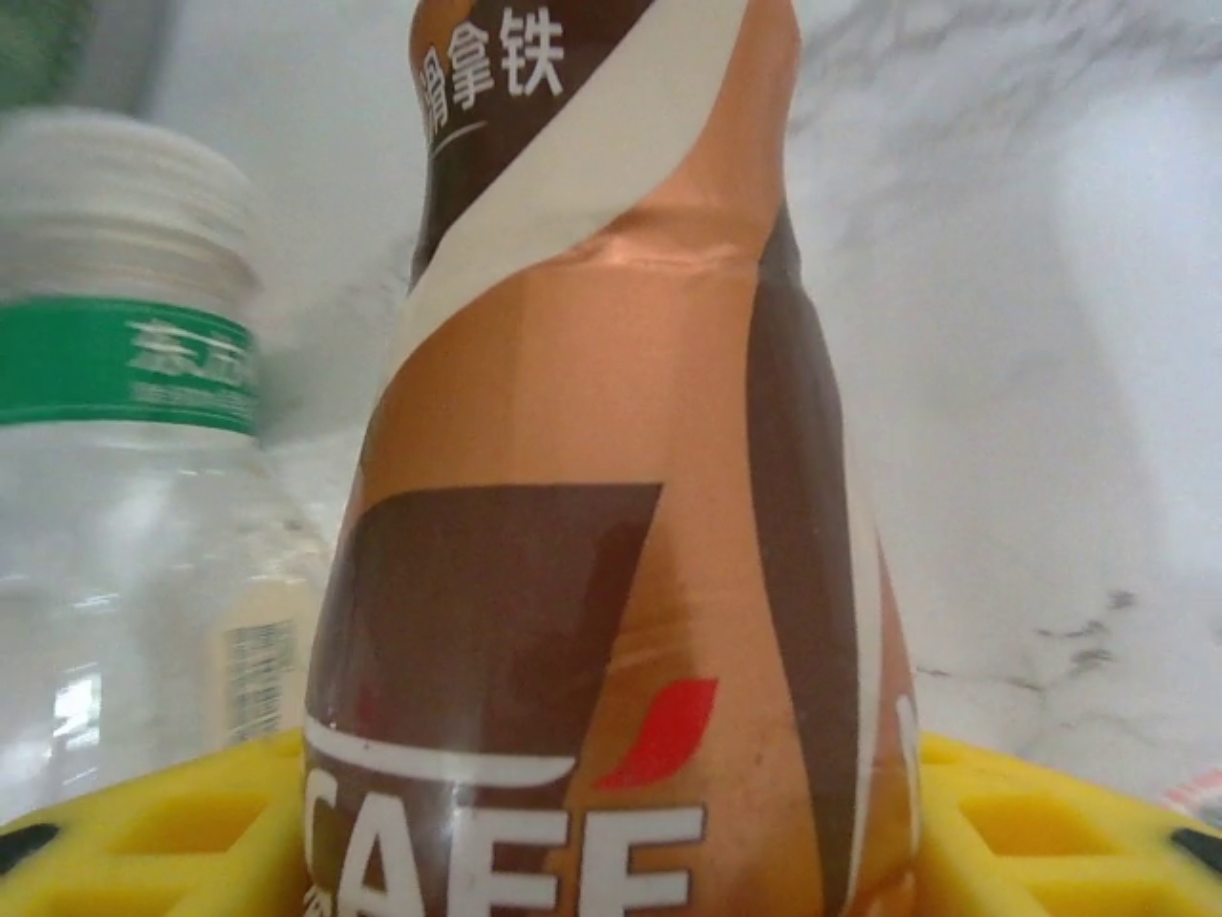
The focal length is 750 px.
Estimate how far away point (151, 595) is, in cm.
10.3
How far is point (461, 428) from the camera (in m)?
0.061
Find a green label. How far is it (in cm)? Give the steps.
Position in the image: (83, 358)
Edge pixels: (125, 419), (129, 301)
Apparent span = sqrt((129 - 125)^2 + (419 - 301)^2) = 118 px
Actual span ≈ 1.8 cm
Depth = focal length * actual span / apparent span = 750 * 1.8 / 118 = 11.4 cm
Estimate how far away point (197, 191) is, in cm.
12.2
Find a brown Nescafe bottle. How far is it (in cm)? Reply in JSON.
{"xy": [613, 686], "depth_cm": 5.5}
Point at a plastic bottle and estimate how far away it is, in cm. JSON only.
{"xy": [163, 574], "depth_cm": 10.4}
